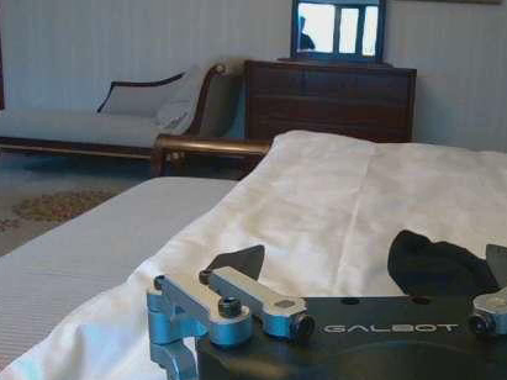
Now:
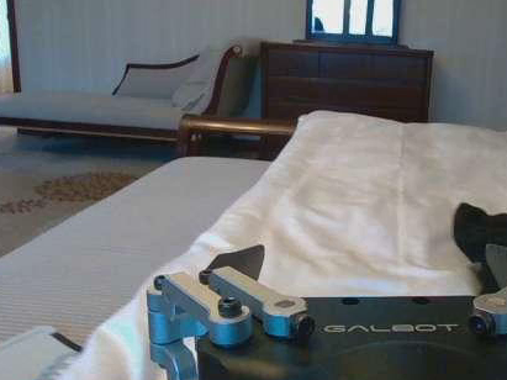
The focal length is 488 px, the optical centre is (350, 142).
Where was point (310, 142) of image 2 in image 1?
[278, 163]
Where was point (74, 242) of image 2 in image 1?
[27, 267]
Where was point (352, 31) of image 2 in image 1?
[342, 49]
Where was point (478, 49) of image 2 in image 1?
[462, 68]
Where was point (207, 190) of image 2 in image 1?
[175, 212]
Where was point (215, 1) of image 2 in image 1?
[200, 20]
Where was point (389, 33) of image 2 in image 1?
[373, 52]
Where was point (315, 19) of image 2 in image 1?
[302, 37]
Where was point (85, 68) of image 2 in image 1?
[70, 86]
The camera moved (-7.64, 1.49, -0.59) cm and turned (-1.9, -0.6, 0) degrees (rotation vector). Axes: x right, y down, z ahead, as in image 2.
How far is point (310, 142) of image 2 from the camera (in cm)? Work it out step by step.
Same point in image 1: (278, 163)
Lens distortion: small
Corrected for the turn = (278, 163) rotated by (1.9, 0.6, 0) degrees = (283, 147)
Disparity in x = 283 - 310 = -27 px
Pixels from centre = 283 - 350 = -67 px
Depth = (focal length * move right - pixels from centre * move ahead) / disparity = (488 * (-7.64) - (-67) * (-0.59)) / (-27) = (-3728.32 - 39.53) / (-27) = -3767.85 / (-27) = 139.5 cm
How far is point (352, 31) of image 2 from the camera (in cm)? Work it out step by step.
Same point in image 1: (342, 49)
Lens distortion: small
Corrected for the turn = (342, 49) rotated by (1.9, 0.6, 0) degrees = (347, 32)
Disparity in x = 347 - 352 = -5 px, too small to triangulate
Depth: about 368.4 cm
